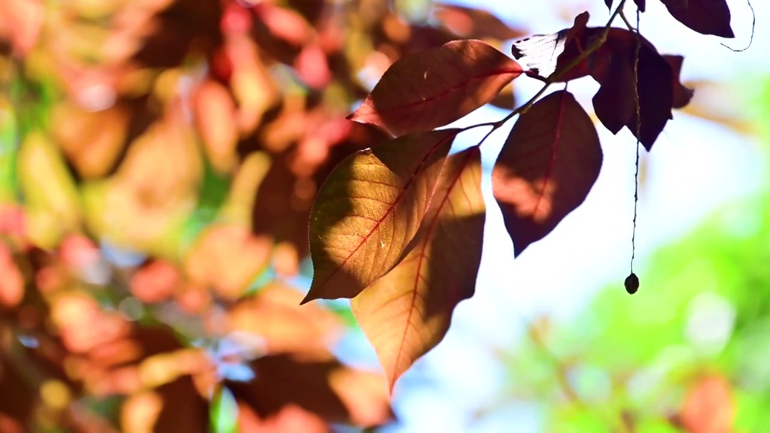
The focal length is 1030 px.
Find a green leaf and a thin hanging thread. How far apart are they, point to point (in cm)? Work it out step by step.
Green leaf: pixel (373, 211), depth ≈ 27.5 cm
Thin hanging thread: pixel (637, 147), depth ≈ 30.6 cm
Difference across the image ≈ 8.0 cm
Depth difference = 30.6 - 27.5 = 3.1 cm
Distance = √(difference across the image² + depth difference²) = √(8.0² + 3.1²) = 8.6 cm
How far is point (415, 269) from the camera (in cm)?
31.5
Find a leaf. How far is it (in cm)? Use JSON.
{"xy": [429, 271], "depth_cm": 31.3}
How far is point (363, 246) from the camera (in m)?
0.273
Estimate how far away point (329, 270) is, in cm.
27.2
